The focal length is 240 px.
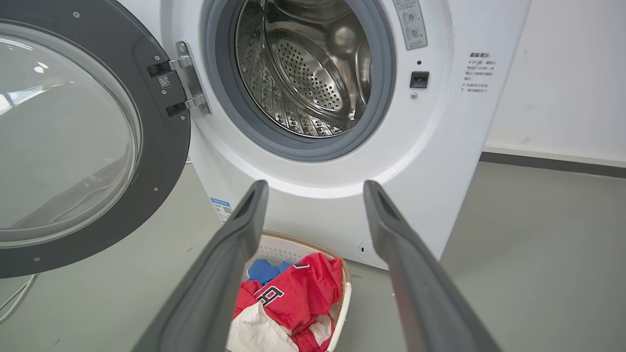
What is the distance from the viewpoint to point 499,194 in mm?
790

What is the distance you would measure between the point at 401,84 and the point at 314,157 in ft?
0.679

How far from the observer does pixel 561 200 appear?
740 mm

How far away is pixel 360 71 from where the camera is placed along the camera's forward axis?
28.40 inches

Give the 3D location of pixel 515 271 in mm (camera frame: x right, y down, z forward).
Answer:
(517, 248, 582)

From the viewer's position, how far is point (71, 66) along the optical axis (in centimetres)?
32.9

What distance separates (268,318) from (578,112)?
109.9 cm

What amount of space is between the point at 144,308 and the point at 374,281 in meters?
0.597

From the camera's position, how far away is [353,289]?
0.594 m

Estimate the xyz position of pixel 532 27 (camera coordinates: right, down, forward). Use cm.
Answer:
(64.8, -42.3, 66.4)

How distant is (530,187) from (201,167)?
1.060 metres

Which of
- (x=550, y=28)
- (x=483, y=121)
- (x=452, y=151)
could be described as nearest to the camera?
(x=483, y=121)

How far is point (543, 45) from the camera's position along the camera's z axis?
67.8 centimetres

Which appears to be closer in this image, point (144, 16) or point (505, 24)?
point (505, 24)

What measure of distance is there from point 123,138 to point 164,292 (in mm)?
456

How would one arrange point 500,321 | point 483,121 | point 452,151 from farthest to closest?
1. point 500,321
2. point 452,151
3. point 483,121

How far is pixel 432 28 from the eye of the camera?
0.288 meters

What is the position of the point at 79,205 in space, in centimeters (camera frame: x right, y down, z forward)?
(-38.8, 5.5, 39.3)

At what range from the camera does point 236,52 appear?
0.488m

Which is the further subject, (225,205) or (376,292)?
(225,205)

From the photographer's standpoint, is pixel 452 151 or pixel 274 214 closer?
pixel 452 151

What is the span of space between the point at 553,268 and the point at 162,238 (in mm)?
1135

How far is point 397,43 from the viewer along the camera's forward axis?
0.315 metres
